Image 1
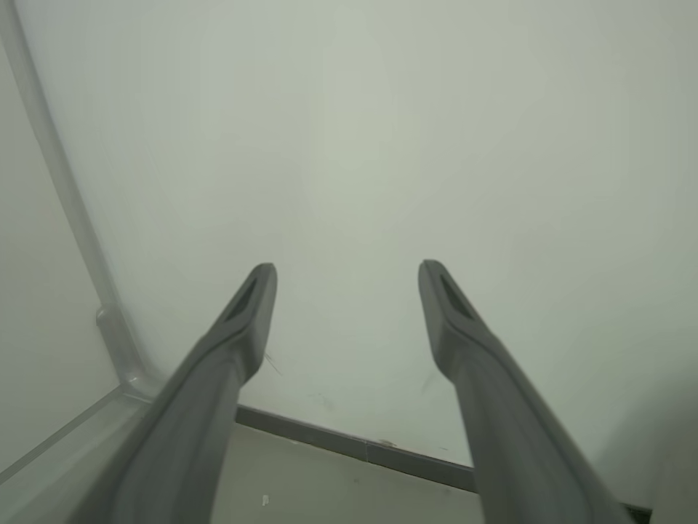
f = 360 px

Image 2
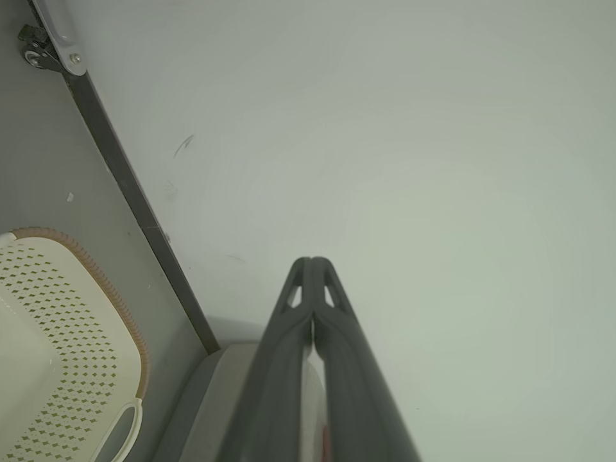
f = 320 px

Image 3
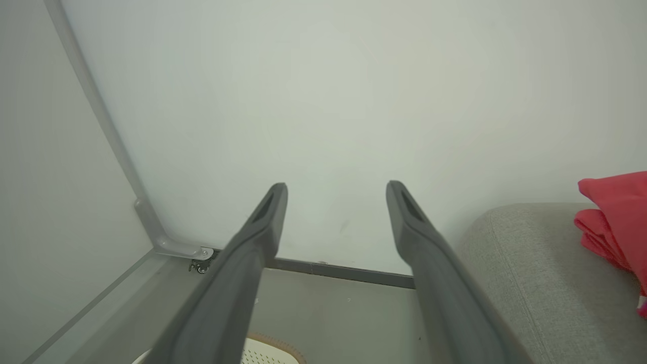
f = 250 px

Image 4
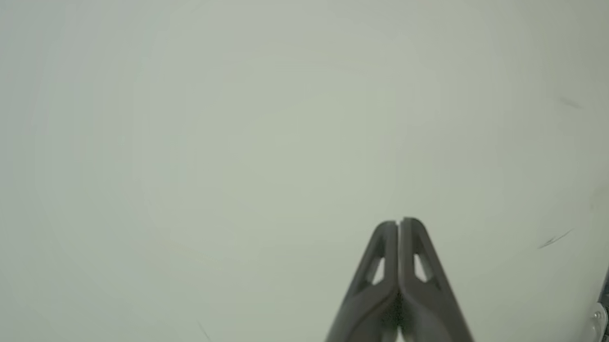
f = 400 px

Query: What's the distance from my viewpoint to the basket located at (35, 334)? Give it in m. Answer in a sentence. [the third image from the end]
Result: It's 0.445 metres away.
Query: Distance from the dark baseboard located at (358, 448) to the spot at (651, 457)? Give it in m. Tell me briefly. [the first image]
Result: Approximately 0.372 metres.
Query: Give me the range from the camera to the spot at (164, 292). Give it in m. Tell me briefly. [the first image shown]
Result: Roughly 0.603 metres from the viewpoint.
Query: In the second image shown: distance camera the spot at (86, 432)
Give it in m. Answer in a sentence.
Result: The spot at (86, 432) sits about 0.397 metres away.
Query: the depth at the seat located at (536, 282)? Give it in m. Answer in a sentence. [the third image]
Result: Its depth is about 0.271 metres.
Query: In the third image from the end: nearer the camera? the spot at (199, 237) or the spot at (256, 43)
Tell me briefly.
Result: Should be the spot at (256, 43).
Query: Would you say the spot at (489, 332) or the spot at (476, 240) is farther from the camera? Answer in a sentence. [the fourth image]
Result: I think the spot at (489, 332).
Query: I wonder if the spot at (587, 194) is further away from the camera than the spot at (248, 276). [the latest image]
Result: No.
